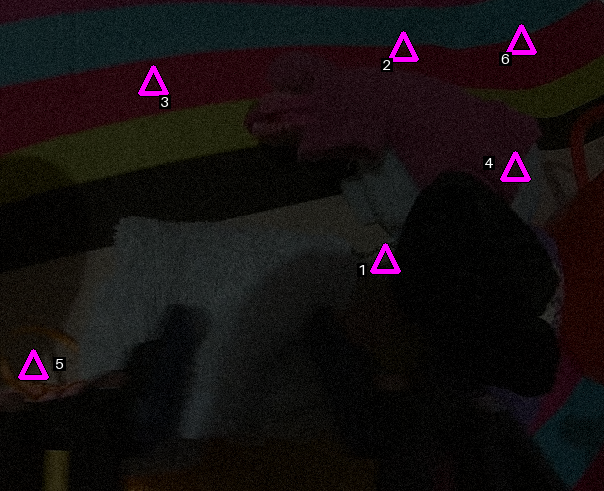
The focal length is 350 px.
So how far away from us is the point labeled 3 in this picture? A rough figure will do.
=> 21 cm.
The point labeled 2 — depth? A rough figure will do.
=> 30 cm.
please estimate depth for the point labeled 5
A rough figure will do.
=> 11 cm.
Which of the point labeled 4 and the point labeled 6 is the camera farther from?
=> The point labeled 6.
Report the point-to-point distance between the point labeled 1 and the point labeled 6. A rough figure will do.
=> 39 cm.
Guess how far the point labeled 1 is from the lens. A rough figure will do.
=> 17 cm.
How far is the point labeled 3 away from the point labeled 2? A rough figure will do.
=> 24 cm.
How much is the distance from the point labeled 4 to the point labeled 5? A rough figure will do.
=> 23 cm.
